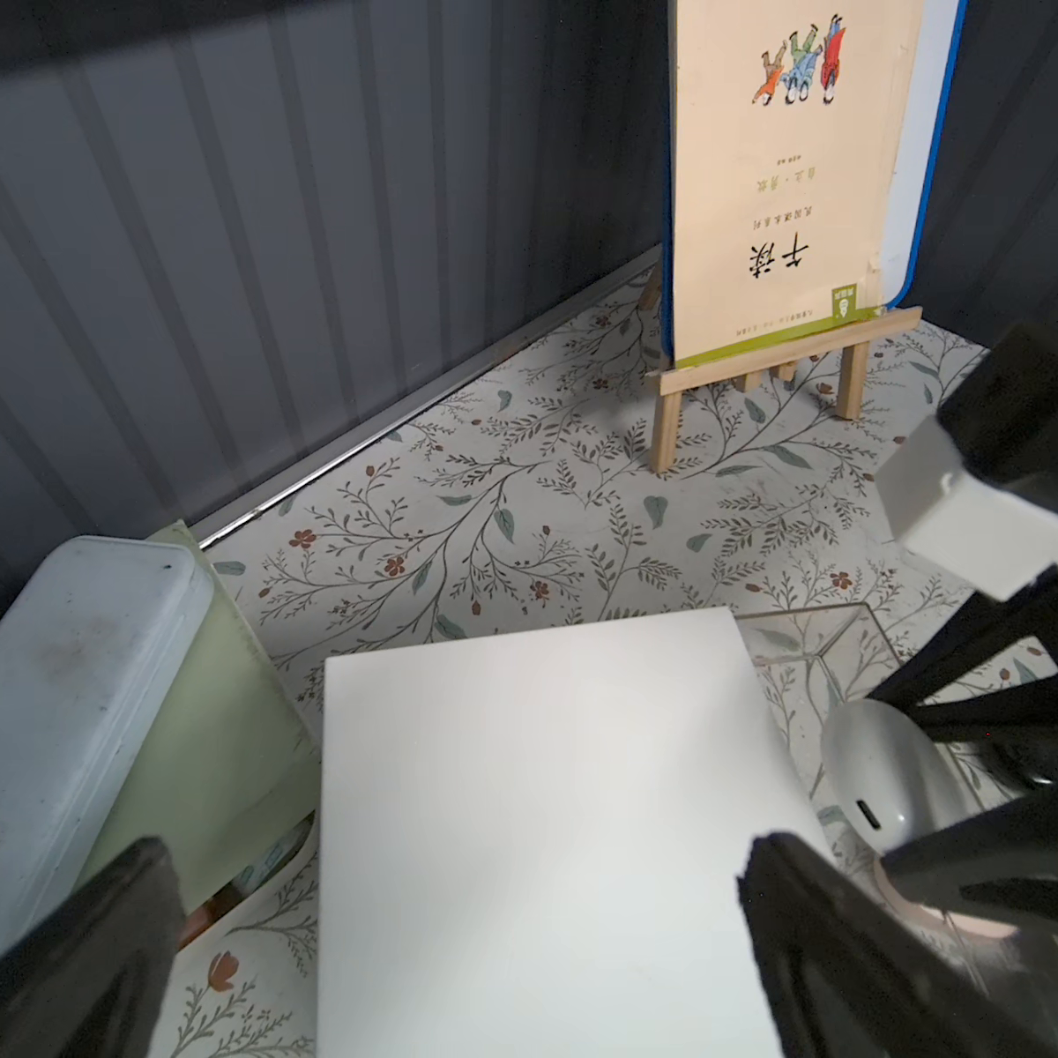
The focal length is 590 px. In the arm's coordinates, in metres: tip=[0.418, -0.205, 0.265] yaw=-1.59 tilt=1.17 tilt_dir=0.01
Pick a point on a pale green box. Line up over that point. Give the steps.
Pale green box: at (207, 741)
Spot straight below the gripper: (482, 953)
Offset right in the image ≈ -0.123 m
Offset up in the image ≈ 0.080 m
Image right, in the arm's axes = (cos(yaw), sin(yaw)) = (cos(-1.59), sin(-1.59)) = (-0.019, -1.000)
Image up, in the arm's axes = (-sin(yaw), cos(yaw)) = (1.000, -0.019)
Move = offset right · image right + offset up · image up = -0.123 · (-0.019, -1.000) + 0.080 · (1.000, -0.019) = (0.082, 0.121) m
Goal = tip + move = (0.418, -0.205) + (0.082, 0.121) = (0.500, -0.084) m
Distance to move = √(0.082² + 0.121²) = 0.146 m
Lined up to begin with (within 0.02 m)? 0.146 ≥ 0.02, so no
